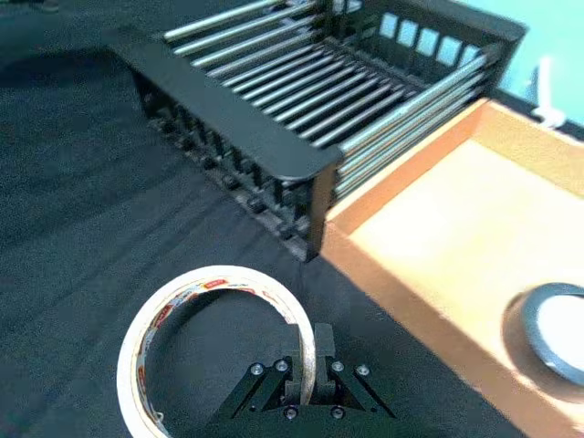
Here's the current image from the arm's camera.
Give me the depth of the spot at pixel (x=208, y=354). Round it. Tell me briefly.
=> It's about 8 inches away.
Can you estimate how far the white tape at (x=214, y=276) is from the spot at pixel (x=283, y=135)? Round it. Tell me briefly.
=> Estimated: 3 inches.
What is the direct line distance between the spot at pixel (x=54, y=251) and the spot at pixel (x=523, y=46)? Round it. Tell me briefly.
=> That's roughly 18 inches.
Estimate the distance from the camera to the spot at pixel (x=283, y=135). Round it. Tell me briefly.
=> That's 8 inches.
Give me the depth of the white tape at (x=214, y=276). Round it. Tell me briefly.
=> Looks like 7 inches.
